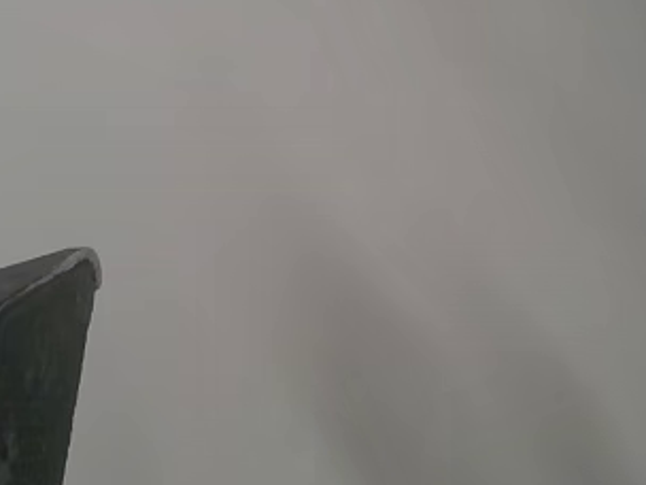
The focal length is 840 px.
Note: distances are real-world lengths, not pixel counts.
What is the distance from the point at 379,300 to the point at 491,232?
0.024 metres

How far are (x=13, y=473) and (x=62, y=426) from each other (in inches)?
0.66

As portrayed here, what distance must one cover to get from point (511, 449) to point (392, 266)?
38mm

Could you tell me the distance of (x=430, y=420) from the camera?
0.147 m

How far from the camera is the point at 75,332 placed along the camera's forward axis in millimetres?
95

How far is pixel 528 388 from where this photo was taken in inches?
5.61

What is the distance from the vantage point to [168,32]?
0.603 ft

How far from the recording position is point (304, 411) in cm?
15.3

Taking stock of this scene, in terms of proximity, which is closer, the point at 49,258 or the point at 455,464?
the point at 49,258

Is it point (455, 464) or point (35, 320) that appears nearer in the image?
point (35, 320)

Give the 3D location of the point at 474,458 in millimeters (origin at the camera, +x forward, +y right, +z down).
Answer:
(143, 26, 36)

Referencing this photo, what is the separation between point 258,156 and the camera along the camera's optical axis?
16.9cm

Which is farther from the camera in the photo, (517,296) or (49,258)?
(517,296)

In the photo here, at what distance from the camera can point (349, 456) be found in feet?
0.488

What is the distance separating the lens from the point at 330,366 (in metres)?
0.154

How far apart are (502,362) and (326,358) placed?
1.25 inches

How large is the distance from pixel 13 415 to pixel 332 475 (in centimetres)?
8.4

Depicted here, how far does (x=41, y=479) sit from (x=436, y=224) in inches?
3.59

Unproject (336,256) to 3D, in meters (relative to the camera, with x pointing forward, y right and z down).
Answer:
(0.159, 0.003, 0.003)

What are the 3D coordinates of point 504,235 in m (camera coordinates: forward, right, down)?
(0.150, 0.033, -0.001)

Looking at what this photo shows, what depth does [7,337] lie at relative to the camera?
0.241 feet
